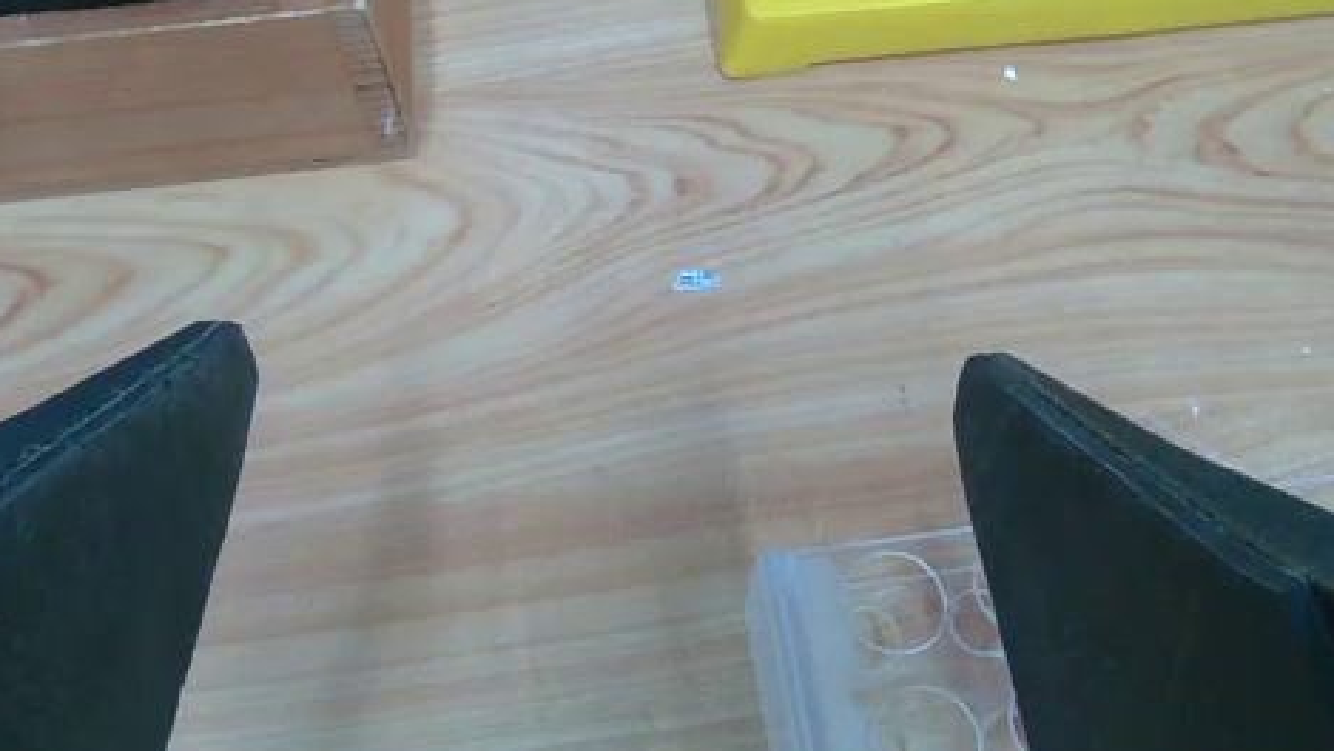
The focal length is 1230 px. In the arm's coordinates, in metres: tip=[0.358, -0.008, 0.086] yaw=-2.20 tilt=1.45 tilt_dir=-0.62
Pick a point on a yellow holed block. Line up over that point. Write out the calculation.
Yellow holed block: pixel (814, 4)
Going straight down, the gripper lands at: (633, 556)
Gap right in the image ≈ 0.037 m
Gap up in the image ≈ 0.107 m
Image right, in the arm's axes = (cos(yaw), sin(yaw)) = (cos(-2.20), sin(-2.20)) = (-0.589, -0.808)
Image up, in the arm's axes = (-sin(yaw), cos(yaw)) = (0.808, -0.589)
Move = gap right · image right + gap up · image up = 0.037 · (-0.589, -0.808) + 0.107 · (0.808, -0.589) = (0.065, -0.093) m
Goal = tip + move = (0.358, -0.008) + (0.065, -0.093) = (0.423, -0.101) m
Length of the move = √(0.065² + (-0.093)²) = 0.113 m
Lined up before moving (within 0.02 m)? 0.113 ≥ 0.02, so no
